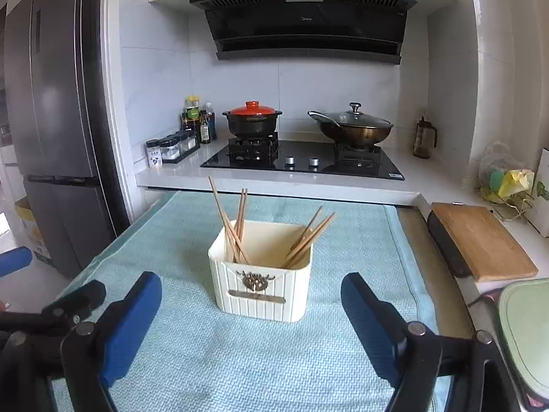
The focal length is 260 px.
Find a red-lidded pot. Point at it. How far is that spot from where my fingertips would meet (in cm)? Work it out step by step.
Where the fingertips would meet: at (252, 273), depth ≈ 12.9 cm
Red-lidded pot: at (253, 120), depth ≈ 101.0 cm
Ahead = object depth - fingertip depth = 101.0 - 12.9 = 88.1 cm
Right of the fingertips ≈ 1.0 cm
Down from the fingertips ≈ -35.6 cm
Distance = √(ahead² + right² + down²) = √(88.1² + 1.0² + (-35.6)²) = 95.0 cm
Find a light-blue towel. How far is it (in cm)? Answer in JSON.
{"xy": [215, 384], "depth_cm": 31.4}
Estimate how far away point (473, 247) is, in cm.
41.4
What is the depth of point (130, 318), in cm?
8.7
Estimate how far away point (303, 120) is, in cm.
128.7
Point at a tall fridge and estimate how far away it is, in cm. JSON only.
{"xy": [56, 151], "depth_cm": 98.1}
